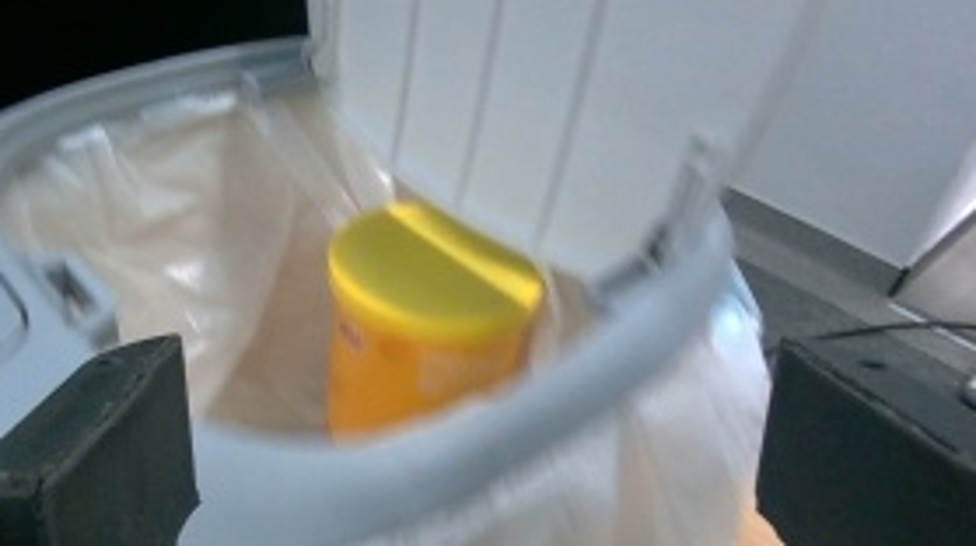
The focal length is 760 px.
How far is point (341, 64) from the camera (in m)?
0.27
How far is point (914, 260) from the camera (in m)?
1.60
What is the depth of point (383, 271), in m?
0.24
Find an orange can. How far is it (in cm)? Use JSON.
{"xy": [439, 292], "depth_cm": 23.7}
